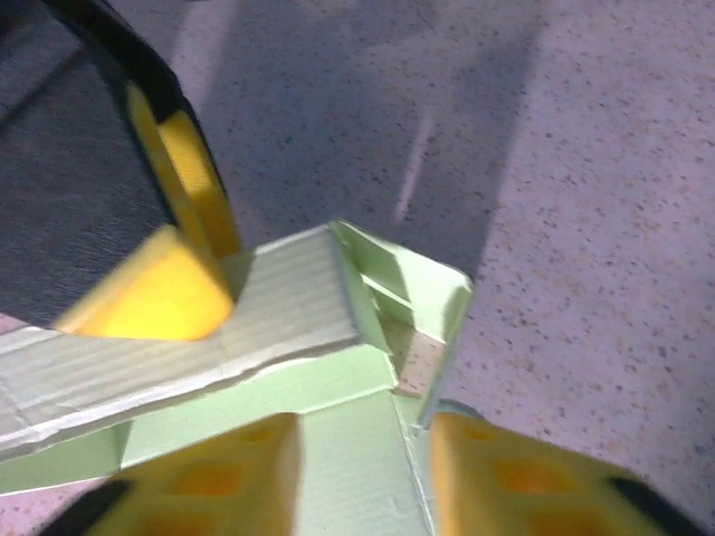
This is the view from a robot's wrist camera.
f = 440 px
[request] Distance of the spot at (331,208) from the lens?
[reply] Its depth is about 0.243 meters.
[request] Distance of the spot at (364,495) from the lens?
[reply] Its depth is about 0.191 meters.
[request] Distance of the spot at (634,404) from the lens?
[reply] Its depth is about 0.185 meters.
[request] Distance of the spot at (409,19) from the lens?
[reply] Its depth is about 0.281 meters.
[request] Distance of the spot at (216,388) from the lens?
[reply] Its depth is about 0.117 meters.
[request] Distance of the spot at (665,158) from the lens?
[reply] Its depth is about 0.220 meters.
